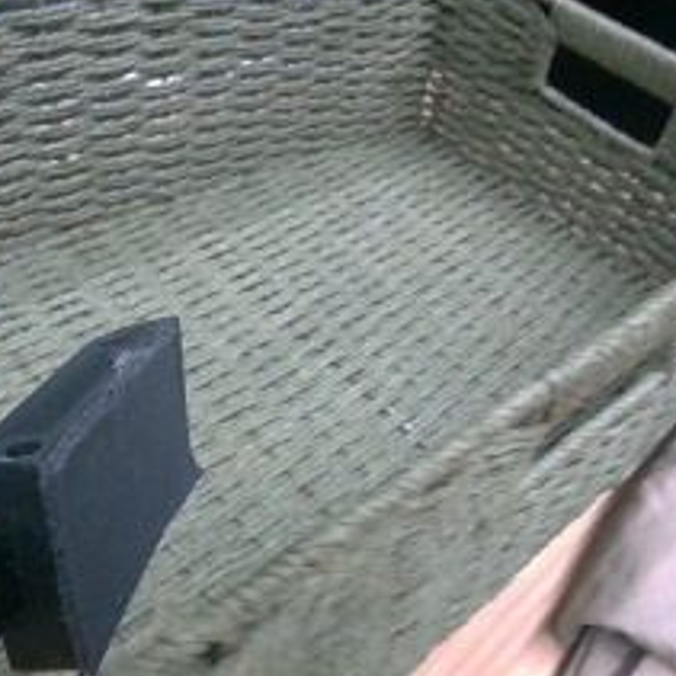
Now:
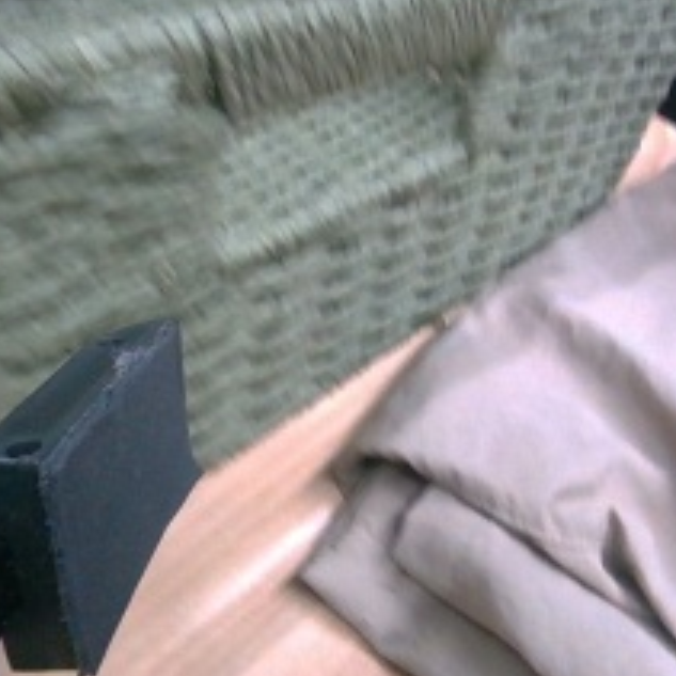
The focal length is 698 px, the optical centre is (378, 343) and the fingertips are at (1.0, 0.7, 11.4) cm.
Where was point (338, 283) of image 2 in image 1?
[566, 485]
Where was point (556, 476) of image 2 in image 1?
out of view
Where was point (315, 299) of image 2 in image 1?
[550, 499]
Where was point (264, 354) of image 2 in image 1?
[512, 543]
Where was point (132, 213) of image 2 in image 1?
[483, 492]
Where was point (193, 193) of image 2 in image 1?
[514, 469]
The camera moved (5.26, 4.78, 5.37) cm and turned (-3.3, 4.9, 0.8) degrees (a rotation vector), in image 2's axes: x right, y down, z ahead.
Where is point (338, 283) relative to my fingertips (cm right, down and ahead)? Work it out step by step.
In image 1: (566, 485)
Lens distortion: small
Without the rotation = (566, 485) rotated by (3.3, -4.9, -0.8) degrees = (503, 439)
Parallax in x = 503 - 338 = 165 px
Pixels from centre = 503 - 378 = 125 px
Depth = (focal length × move right - pixels from centre × move ahead) / parallax = (698 × 5.26 - 125 × 5.37) / 165 = (3671.48 - 671.25) / 165 = 3000.23 / 165 = 18.2 cm
Right of the camera = (x - centre x) × depth / focal length = (338 - 378) × 18.2 / 698 = -1.0 cm
Down from the camera = (y - centre y) × depth / focal length = (283 - 343) × 18.2 / 698 = -1.6 cm
From the fingertips = (right, down, depth) - fingertips = (-1.0, -1.6, 18.2) - (1.0, 0.7, 11.4) = (-2.0, -2.3, 6.8) cm
Would the fingertips close on that exact spot? no
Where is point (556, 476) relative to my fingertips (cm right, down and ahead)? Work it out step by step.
In image 1: out of view, so can't triangulate
Estimated depth ≈ 17.1 cm
Right of the camera = (x - centre x) × depth / focal length = (556 - 378) × 17.1 / 698 = 4.4 cm
Down from the camera = (y - centre y) × depth / focal length = (476 - 343) × 17.1 / 698 = 3.3 cm
From the fingertips = (right, down, depth) - fingertips = (4.4, 3.3, 17.1) - (1.0, 0.7, 11.4) = (3.4, 2.6, 5.7) cm
Would the fingertips close on that exact spot? no
